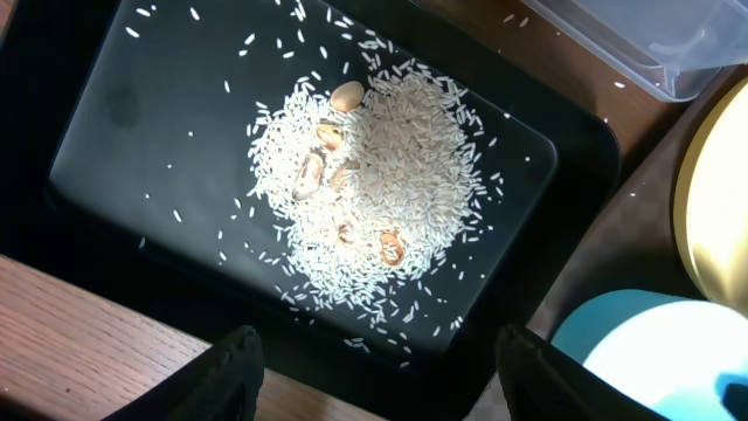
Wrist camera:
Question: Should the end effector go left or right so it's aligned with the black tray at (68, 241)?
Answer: Left.

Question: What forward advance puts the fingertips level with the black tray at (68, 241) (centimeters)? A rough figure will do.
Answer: 10 cm.

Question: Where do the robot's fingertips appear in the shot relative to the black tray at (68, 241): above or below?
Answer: Below.

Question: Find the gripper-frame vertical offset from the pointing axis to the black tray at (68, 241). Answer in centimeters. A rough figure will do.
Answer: Down by 3 cm.

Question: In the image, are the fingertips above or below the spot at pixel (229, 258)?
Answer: Below.

